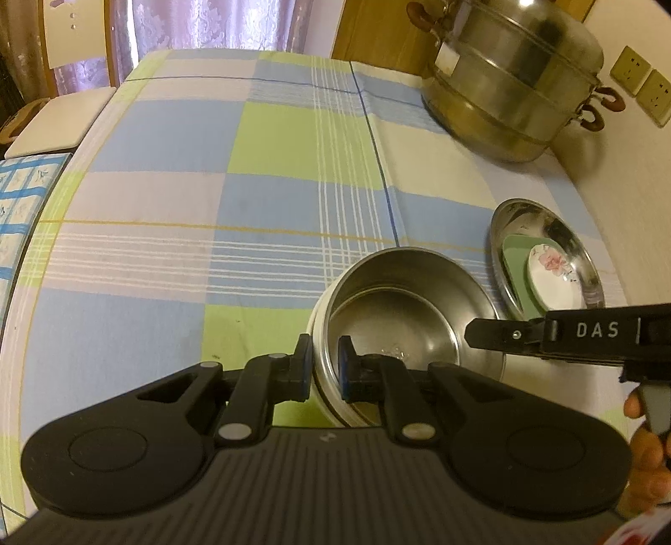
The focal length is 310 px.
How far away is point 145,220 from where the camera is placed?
0.26m

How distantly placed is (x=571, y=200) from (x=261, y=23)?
4.528 ft

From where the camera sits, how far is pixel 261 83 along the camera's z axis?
0.41 meters

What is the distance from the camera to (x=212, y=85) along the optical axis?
1.263ft

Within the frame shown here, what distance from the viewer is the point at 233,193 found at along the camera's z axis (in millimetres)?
299

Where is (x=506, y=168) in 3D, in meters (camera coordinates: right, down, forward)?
(0.289, -0.172, 0.449)

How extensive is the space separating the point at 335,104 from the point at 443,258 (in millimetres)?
344

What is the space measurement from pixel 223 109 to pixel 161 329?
30.2cm

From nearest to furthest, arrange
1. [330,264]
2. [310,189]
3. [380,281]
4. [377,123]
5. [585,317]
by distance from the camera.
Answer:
[585,317]
[380,281]
[330,264]
[310,189]
[377,123]

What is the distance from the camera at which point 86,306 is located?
207 millimetres

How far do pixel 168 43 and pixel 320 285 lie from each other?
1550 millimetres

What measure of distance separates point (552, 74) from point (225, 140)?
1.455ft

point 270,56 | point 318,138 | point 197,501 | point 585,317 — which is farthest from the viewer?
point 270,56

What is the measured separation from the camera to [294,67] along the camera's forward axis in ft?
1.50

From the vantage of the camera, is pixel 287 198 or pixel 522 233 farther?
pixel 522 233

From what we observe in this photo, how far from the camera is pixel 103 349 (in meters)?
0.20

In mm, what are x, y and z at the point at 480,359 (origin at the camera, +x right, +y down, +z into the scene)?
(92, 55, 178)

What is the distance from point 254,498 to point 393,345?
0.16m

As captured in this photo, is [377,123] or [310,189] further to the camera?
[377,123]

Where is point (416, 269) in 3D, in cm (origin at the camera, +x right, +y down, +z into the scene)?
(5.1, -0.2, 19.1)

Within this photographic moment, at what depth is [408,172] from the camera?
37.7cm

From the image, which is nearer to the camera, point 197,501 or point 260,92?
point 197,501

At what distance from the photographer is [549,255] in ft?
1.12
